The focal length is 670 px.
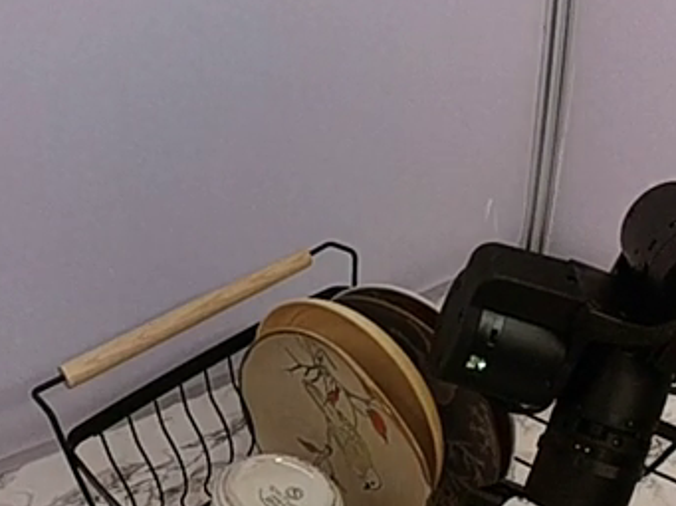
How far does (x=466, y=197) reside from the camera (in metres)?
0.930

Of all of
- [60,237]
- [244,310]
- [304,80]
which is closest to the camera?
[60,237]

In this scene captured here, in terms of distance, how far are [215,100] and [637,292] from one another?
474 millimetres

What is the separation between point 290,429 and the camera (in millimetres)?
560

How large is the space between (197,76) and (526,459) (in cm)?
49.6

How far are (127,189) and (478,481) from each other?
41.2 centimetres

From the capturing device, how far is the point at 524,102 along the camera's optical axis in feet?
3.067

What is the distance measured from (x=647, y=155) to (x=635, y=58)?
13.7 cm

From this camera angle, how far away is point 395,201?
84.8 centimetres

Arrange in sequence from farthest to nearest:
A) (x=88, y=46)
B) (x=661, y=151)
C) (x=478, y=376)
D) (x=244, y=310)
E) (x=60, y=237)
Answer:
1. (x=661, y=151)
2. (x=244, y=310)
3. (x=60, y=237)
4. (x=88, y=46)
5. (x=478, y=376)

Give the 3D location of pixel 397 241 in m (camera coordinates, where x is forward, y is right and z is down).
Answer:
(0.876, 0.078, -0.016)

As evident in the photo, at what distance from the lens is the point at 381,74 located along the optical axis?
0.755 m

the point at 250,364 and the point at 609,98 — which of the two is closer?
the point at 250,364

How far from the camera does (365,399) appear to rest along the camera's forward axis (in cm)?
48.1

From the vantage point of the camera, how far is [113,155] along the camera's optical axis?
60.0cm

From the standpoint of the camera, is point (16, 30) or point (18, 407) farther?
point (18, 407)

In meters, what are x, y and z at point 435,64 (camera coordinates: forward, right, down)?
(0.798, 0.119, -0.232)

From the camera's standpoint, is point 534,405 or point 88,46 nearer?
point 534,405

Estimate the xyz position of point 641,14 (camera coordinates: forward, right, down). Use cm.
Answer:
(80.3, 40.8, -32.2)

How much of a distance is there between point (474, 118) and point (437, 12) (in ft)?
0.552

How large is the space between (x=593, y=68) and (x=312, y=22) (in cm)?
45.3

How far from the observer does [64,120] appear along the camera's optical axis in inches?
21.93

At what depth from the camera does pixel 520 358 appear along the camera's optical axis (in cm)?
29.6
